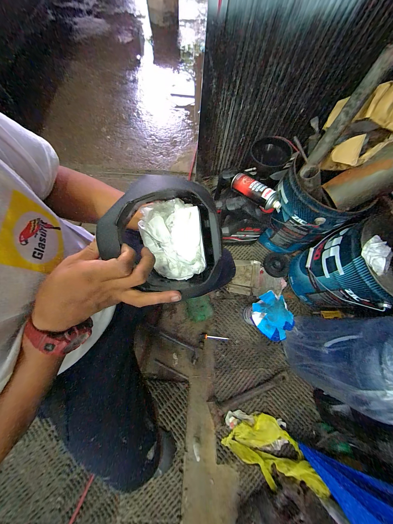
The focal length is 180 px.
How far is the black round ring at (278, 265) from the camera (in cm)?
86.1
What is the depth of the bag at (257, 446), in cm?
61.6
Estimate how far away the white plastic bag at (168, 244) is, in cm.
29.0
